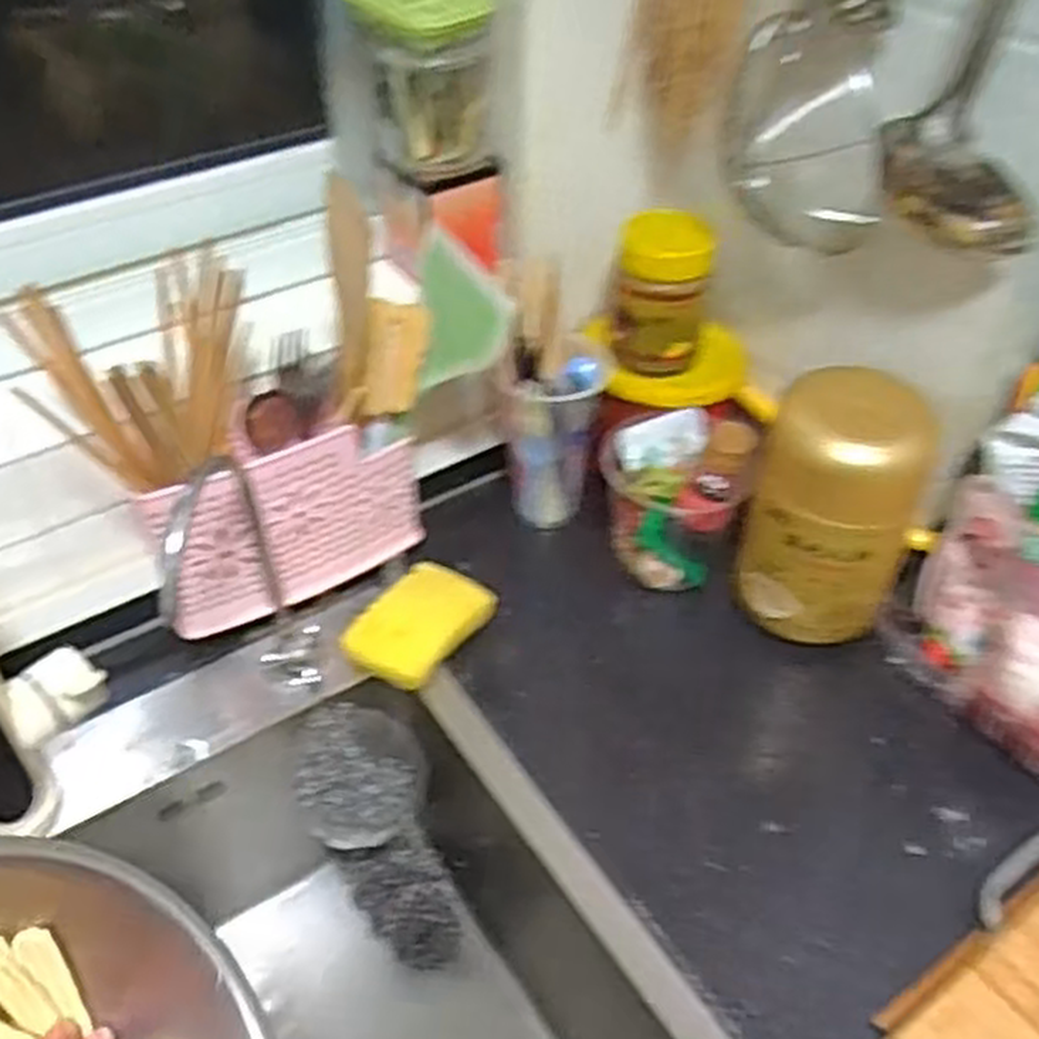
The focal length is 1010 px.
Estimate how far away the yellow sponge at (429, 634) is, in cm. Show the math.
Edge pixels: (367, 673), (466, 575)
True size ≈ 10.1 cm
Apparent size = √((466 - 367)² + (673 - 575)²) = 139 px
Depth = focal length × true size / apparent size = 1010 × 10.1 / 139 = 73.4 cm
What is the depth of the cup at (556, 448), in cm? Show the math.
Edge pixels: (578, 342), (540, 530)
True size ≈ 15.2 cm
Apparent size = √((578 - 540)² + (530 - 342)²) = 192 px
Depth = focal length × true size / apparent size = 1010 × 15.2 / 192 = 80.0 cm
